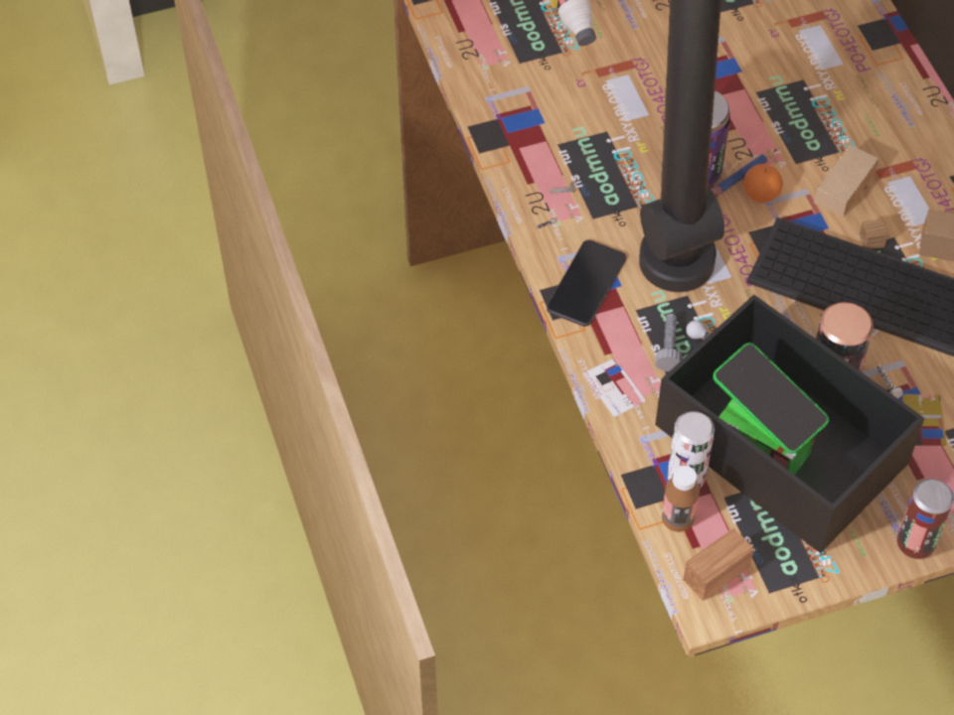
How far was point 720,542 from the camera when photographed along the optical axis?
2.653 meters

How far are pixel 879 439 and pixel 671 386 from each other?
1.045 ft

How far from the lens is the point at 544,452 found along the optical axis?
368.5 cm

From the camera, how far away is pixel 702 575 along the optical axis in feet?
8.613

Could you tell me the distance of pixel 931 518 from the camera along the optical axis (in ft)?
8.528

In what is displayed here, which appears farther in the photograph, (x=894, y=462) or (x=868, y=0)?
(x=868, y=0)

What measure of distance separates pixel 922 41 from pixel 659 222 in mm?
669

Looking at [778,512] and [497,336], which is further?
[497,336]

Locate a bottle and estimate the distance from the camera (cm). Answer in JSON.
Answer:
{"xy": [577, 19], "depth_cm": 298.3}

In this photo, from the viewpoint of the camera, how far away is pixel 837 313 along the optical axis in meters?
2.792

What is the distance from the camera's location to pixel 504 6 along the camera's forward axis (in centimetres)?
327.9

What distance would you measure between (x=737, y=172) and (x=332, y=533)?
839 millimetres

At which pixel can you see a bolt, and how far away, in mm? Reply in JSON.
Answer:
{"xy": [669, 351], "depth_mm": 2845}

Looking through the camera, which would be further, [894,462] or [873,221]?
[873,221]

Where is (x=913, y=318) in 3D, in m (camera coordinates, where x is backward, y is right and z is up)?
(-2.901, 0.641, 0.058)

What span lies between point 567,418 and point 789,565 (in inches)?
42.50

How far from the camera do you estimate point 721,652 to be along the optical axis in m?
3.454

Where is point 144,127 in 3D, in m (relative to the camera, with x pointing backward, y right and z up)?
(-4.133, -0.696, 0.481)

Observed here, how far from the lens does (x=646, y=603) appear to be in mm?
3509
